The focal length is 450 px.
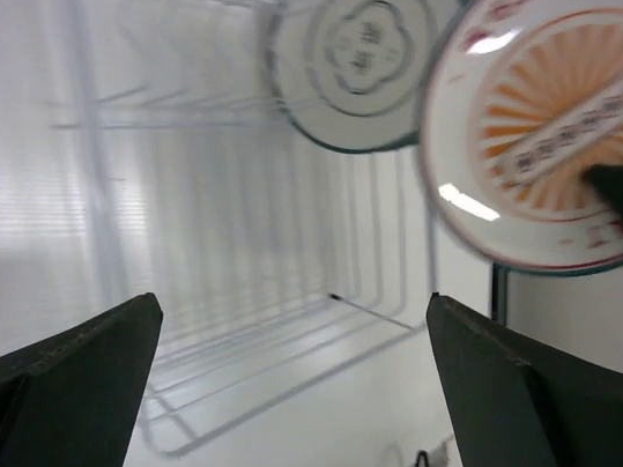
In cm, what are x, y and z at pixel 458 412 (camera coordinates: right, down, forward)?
(3.9, 4.7, 11.7)

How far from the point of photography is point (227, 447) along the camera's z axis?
426mm

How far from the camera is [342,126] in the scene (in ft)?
1.459

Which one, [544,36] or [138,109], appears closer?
[544,36]

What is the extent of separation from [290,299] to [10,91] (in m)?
0.297

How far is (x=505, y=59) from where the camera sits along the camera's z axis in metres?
0.265

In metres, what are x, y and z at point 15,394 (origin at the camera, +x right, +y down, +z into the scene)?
(-0.051, 0.028, 0.076)

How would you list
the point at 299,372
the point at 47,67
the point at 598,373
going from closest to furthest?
the point at 598,373 → the point at 47,67 → the point at 299,372

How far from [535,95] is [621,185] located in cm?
7.5

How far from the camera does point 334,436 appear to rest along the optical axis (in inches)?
20.79

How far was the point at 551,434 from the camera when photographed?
72 millimetres

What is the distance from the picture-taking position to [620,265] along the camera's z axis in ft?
0.911

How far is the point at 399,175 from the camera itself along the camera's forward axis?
0.586 metres

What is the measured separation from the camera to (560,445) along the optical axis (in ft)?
0.227

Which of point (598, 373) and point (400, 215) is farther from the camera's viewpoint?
point (400, 215)

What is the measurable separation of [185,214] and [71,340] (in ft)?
0.975

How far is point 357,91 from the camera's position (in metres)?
0.438

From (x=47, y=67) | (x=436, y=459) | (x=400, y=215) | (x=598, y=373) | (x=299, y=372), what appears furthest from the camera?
(x=436, y=459)

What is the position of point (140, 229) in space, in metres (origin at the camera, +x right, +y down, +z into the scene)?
(-0.138, -0.003, 0.364)

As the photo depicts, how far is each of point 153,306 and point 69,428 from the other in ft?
0.179

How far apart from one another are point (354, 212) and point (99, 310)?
0.969 feet

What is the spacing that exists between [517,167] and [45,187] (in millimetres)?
317

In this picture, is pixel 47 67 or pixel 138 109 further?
pixel 138 109
